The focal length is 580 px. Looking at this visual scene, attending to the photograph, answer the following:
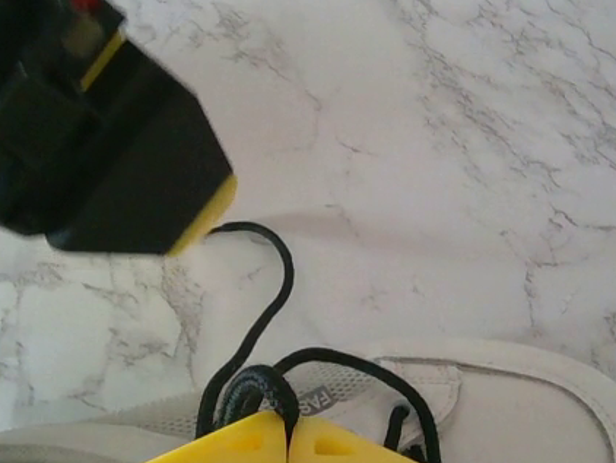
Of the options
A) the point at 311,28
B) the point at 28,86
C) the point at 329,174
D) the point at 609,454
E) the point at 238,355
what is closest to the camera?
the point at 28,86

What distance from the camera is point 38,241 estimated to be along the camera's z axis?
274 millimetres

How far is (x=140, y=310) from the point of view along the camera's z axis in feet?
0.82

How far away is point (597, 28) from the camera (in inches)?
13.78

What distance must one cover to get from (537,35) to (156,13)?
24.5 cm

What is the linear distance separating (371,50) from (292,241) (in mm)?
147

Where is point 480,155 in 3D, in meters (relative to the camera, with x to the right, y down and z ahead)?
(0.087, -0.038, 0.294)

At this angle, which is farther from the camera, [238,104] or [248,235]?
[238,104]

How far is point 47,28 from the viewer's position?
131 mm

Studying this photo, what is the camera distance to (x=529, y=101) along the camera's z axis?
0.32m

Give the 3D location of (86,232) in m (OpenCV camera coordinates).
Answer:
(-0.063, 0.000, 0.160)

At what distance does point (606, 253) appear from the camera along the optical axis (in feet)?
0.84

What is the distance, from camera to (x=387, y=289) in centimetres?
25.0

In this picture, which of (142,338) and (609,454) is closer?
(609,454)

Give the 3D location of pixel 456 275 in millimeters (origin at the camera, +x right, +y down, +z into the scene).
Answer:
(64, 19, 253)

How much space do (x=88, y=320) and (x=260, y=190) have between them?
0.10 meters

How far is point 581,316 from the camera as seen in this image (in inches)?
9.41

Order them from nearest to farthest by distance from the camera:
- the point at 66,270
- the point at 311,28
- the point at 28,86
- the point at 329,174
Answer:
1. the point at 28,86
2. the point at 66,270
3. the point at 329,174
4. the point at 311,28

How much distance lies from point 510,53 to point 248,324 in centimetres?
22.6

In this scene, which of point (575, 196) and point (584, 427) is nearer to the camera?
point (584, 427)

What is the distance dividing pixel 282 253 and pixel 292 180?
0.05m

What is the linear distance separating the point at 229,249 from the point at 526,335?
0.13 meters

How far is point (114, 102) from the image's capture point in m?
0.15
